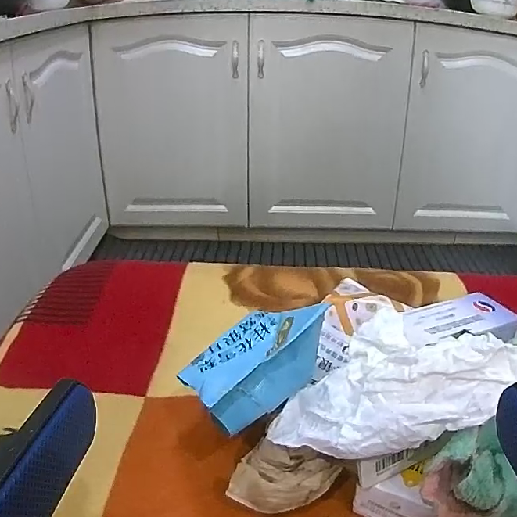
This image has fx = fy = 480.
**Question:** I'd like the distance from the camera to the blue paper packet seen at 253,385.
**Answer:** 0.214 metres

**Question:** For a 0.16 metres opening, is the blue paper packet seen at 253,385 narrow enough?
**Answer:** yes

